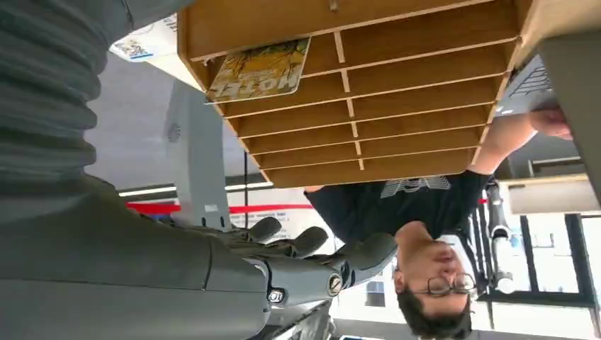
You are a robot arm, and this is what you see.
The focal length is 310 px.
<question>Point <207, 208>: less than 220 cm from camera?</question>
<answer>yep</answer>
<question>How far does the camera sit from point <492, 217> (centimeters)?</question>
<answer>approx. 169.7 cm</answer>
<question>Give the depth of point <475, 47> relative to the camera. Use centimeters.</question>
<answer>approx. 18.6 cm</answer>
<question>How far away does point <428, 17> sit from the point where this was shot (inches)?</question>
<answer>approx. 7.0 in</answer>
